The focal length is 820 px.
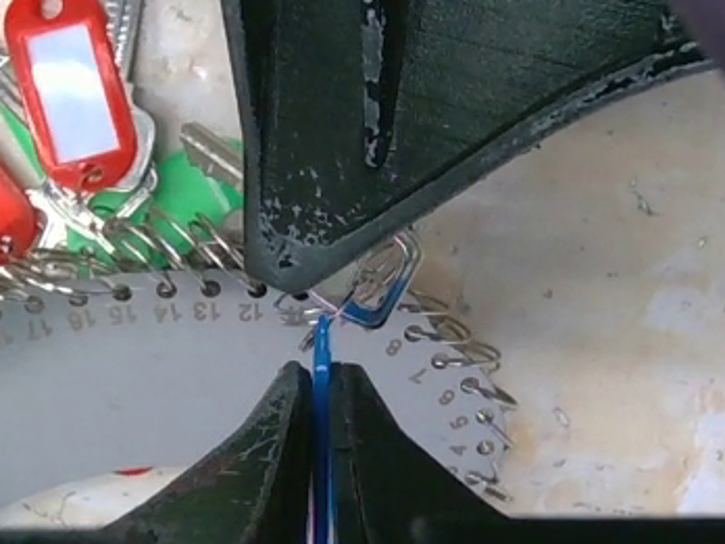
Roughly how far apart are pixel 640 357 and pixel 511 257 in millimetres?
47

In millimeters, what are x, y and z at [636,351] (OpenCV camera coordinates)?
(74, 21, 221)

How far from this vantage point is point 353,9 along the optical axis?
11.5 centimetres

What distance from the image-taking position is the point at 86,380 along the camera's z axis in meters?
0.200

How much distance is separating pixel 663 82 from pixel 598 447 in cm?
15.3

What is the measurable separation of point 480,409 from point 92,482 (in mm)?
101

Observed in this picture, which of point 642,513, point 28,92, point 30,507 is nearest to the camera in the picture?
point 28,92

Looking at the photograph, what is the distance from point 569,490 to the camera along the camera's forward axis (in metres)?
0.227

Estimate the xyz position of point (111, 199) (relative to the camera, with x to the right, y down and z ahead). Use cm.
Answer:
(-6.0, -1.7, 19.3)

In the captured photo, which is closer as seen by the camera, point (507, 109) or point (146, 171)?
point (507, 109)

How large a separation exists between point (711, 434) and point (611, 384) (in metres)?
0.035

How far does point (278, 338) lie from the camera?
204mm

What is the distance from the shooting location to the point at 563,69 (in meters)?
0.102

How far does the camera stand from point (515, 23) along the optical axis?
0.343 ft

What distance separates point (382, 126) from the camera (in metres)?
0.121

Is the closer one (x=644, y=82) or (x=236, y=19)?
(x=644, y=82)

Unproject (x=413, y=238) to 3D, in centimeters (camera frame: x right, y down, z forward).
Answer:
(1.3, -0.8, 20.6)

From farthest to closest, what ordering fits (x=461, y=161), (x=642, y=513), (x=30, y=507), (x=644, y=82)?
(x=642, y=513) → (x=30, y=507) → (x=461, y=161) → (x=644, y=82)

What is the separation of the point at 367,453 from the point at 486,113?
0.048 meters

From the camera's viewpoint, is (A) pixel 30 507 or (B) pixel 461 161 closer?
(B) pixel 461 161

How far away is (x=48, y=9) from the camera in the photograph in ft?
0.597

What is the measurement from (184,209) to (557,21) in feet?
0.384

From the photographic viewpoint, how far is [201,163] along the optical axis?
7.69 inches
